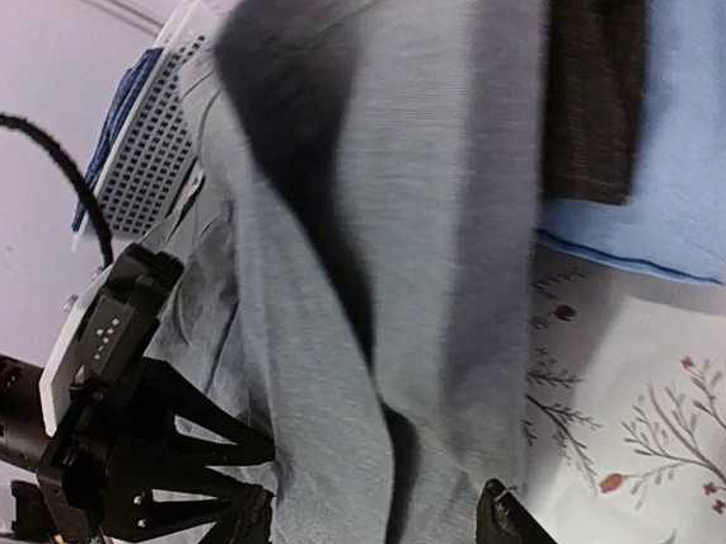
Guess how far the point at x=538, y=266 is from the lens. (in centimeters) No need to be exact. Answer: Somewhere near 15 cm.
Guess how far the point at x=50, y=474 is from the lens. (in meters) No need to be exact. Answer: The depth is 0.13 m.
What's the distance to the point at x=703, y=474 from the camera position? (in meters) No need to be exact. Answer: It's about 0.09 m away.
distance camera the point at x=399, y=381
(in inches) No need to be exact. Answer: It's about 4 in away.
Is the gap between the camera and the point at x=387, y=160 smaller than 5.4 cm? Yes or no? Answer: no
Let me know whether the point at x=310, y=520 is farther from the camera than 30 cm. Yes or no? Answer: no
